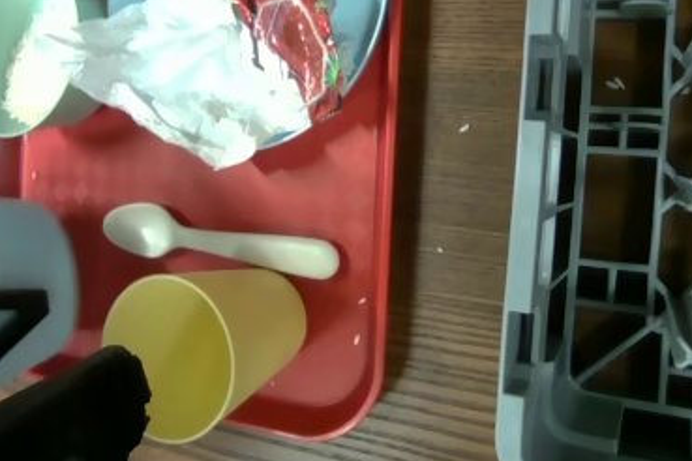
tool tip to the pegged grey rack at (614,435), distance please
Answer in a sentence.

Measured from the fingertips, the pegged grey rack is 190 millimetres away.

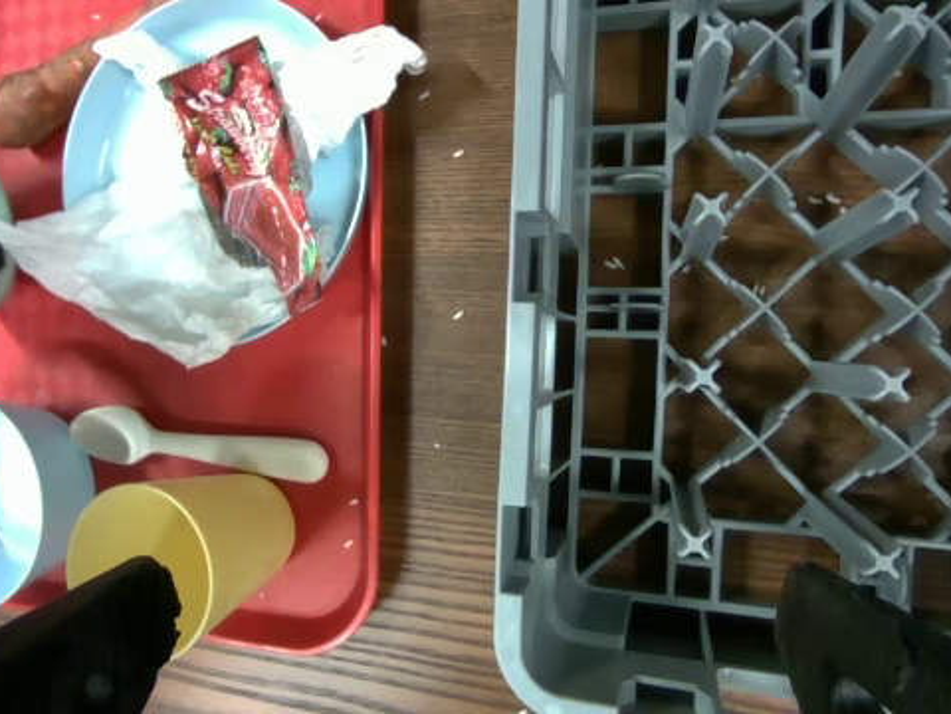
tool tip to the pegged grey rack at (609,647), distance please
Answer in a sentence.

Measured from the fingertips, the pegged grey rack is 174 millimetres away.

